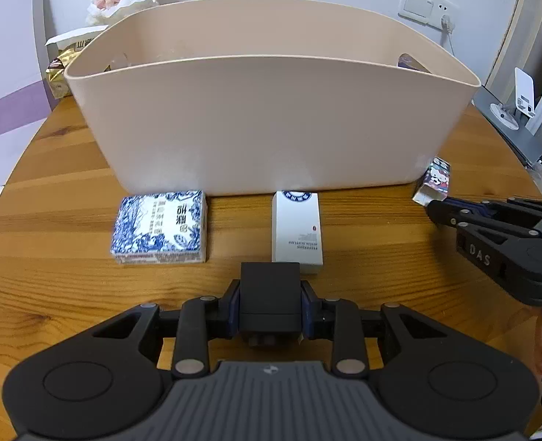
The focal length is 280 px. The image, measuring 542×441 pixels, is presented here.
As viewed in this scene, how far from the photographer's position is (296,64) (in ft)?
0.375

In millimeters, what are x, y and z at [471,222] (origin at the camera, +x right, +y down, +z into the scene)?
(132, 1, 146)

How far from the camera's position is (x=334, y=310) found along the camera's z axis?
0.098m

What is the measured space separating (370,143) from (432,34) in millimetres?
620

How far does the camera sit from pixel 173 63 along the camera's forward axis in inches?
4.14

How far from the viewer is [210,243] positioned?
0.619ft

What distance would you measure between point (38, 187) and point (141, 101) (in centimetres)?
20.0

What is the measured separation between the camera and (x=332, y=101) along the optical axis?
136 millimetres

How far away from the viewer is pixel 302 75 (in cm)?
12.0

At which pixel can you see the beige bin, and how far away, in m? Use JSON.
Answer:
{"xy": [270, 127], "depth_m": 0.149}

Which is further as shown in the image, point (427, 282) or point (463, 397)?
point (427, 282)

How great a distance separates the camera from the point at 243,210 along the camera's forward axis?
0.207 m

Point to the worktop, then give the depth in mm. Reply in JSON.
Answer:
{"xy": [68, 286], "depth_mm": 158}

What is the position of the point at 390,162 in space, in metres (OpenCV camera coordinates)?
(0.091, -0.044, 0.193)

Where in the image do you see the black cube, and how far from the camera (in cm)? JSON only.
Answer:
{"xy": [270, 297], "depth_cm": 12.8}

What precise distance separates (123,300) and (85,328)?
36 millimetres

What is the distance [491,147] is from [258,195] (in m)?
0.365

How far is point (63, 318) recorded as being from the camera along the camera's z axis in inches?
5.66

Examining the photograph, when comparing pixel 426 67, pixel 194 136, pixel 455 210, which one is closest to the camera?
pixel 194 136

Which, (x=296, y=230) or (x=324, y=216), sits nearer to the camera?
(x=296, y=230)
